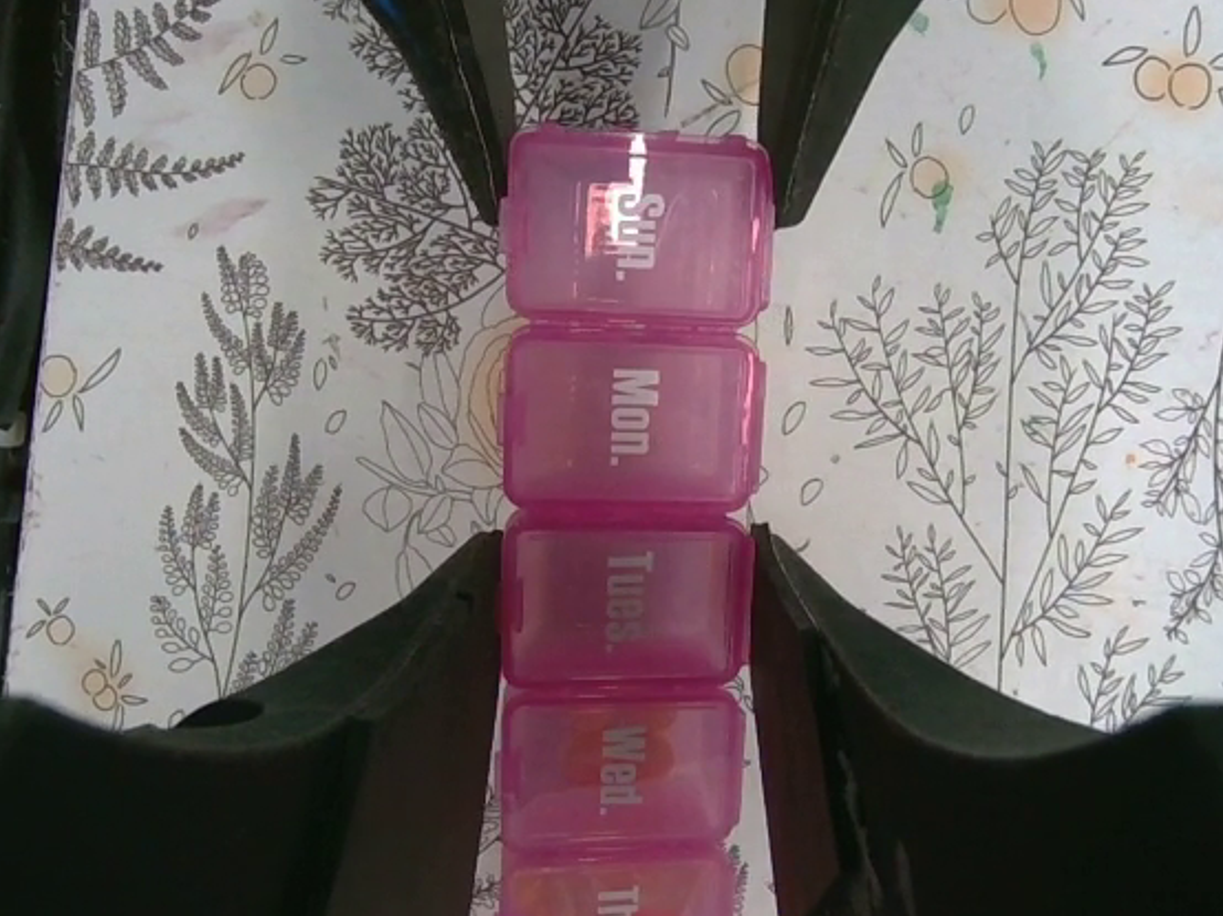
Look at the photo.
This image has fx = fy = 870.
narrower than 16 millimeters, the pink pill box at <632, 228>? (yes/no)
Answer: no
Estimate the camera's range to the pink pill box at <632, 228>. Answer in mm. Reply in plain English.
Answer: The depth is 127 millimeters.
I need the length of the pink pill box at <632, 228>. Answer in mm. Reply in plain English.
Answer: Looks like 40 millimeters.
